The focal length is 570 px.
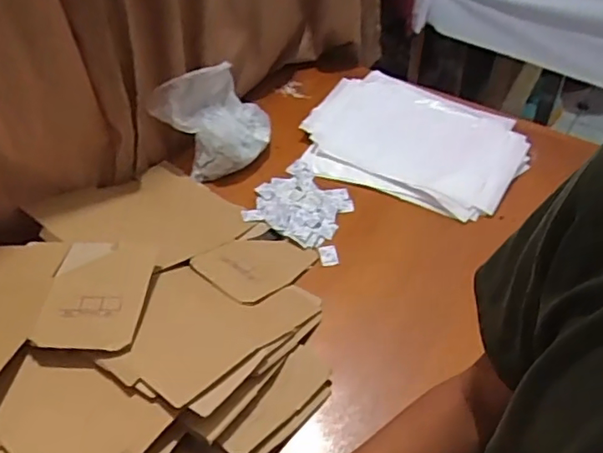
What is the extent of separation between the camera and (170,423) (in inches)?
27.11

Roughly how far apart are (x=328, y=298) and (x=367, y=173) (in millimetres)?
302

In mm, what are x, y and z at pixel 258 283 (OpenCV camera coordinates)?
(-68, 91, 909)

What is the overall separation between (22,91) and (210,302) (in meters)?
0.41

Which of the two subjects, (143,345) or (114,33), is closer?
(143,345)

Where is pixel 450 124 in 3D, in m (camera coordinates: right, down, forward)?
(0.317, -0.217, 1.217)

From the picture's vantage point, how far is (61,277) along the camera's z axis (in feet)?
2.65

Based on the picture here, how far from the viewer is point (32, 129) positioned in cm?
87.8

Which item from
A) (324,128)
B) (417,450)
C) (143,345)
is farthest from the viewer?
(324,128)

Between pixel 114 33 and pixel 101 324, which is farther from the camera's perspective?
pixel 114 33

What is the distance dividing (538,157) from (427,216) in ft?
0.96

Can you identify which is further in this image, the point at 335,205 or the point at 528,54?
the point at 528,54

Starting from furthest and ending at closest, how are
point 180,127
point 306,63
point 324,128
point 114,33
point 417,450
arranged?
1. point 306,63
2. point 324,128
3. point 180,127
4. point 114,33
5. point 417,450

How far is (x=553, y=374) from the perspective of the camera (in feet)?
0.96

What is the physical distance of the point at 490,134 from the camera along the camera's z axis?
120.2 cm

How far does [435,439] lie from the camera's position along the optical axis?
0.49 m

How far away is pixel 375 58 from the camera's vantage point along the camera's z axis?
1773 millimetres

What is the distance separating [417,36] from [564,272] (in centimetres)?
142.5

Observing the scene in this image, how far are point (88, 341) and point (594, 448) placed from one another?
62.6cm

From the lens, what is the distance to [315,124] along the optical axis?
3.951ft

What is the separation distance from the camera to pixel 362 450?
50.3cm

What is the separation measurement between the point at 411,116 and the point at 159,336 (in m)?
0.74

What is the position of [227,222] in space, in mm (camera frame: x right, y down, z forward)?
(-133, -7, 1034)
